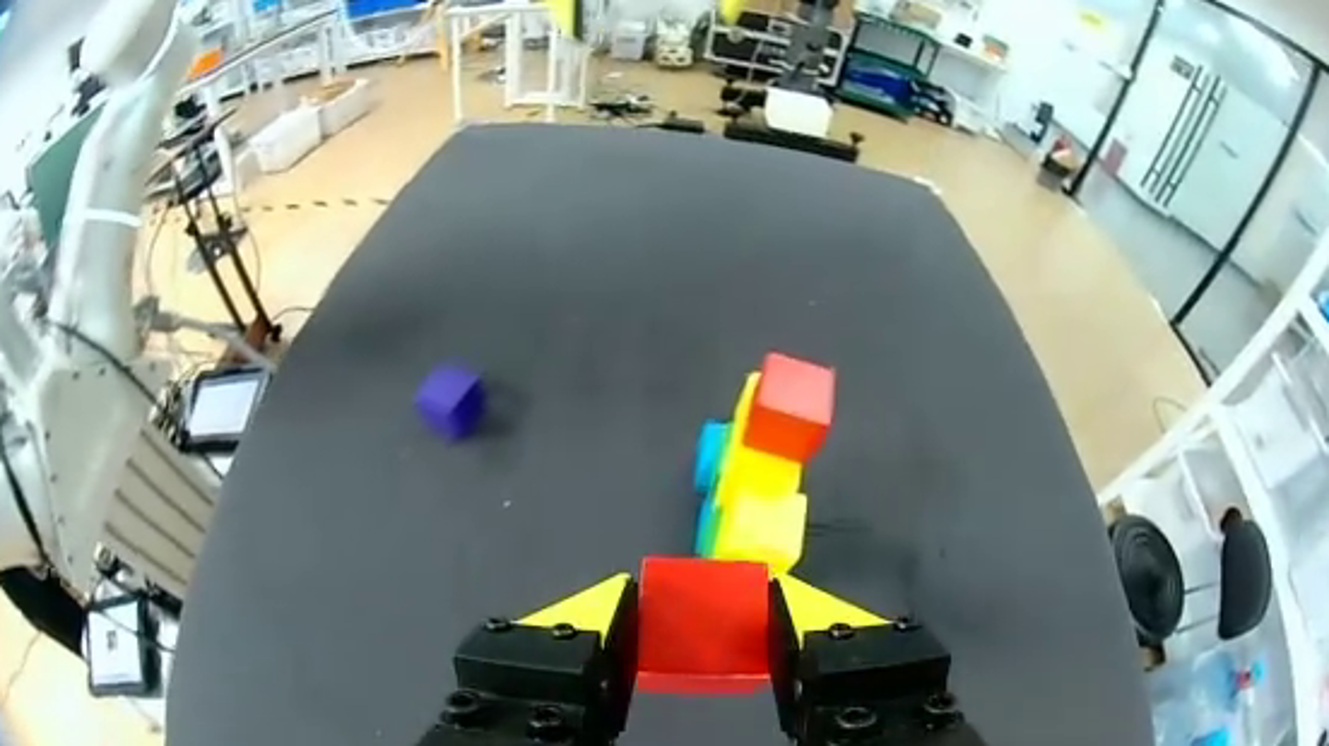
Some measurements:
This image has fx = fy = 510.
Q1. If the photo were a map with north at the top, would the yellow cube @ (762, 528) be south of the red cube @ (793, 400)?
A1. yes

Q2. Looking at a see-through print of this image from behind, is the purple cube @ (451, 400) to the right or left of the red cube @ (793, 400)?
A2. right

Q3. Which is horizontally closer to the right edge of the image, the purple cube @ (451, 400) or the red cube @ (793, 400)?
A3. the red cube

